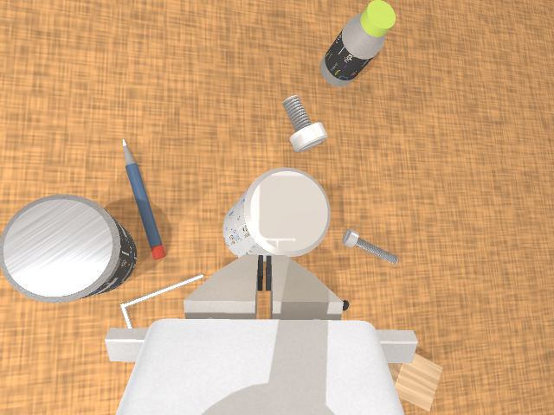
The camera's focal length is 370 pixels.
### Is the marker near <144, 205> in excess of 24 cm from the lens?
yes

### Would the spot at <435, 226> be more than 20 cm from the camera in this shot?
yes

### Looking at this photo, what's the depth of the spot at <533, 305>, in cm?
Close to 45.7 cm.

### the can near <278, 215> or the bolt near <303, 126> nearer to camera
The closer one is the can.

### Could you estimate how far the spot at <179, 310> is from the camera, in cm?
Approximately 34.6 cm.

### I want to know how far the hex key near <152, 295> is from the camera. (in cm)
The depth is 33.9 cm.

